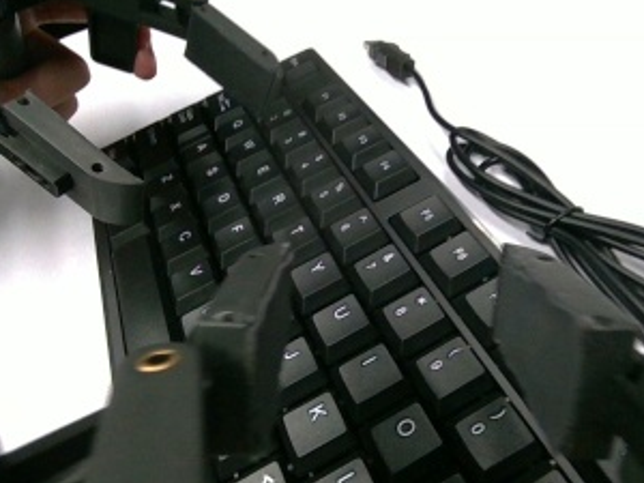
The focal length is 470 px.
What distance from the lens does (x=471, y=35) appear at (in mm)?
251

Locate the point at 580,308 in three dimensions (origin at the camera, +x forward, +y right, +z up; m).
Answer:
(0.066, 0.038, -0.010)

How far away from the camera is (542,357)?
0.240ft

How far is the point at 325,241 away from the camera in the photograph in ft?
0.542

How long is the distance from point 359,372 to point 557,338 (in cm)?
6.6

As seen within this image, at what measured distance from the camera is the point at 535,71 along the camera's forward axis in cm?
22.0

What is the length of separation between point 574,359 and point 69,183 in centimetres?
13.9

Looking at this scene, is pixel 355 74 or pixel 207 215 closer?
pixel 207 215

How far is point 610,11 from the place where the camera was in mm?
234

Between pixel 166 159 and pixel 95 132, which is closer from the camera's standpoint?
pixel 166 159

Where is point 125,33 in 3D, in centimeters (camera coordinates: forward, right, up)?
(19.0, -7.8, 8.3)

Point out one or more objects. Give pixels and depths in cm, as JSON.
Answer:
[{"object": "keys", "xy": [370, 378], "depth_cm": 12.5}]

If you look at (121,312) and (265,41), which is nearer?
(121,312)

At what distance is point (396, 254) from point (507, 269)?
61 millimetres

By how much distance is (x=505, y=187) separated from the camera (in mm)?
164

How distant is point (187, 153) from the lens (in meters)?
0.212

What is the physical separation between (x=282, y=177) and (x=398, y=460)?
0.372 feet

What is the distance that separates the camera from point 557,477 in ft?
0.326
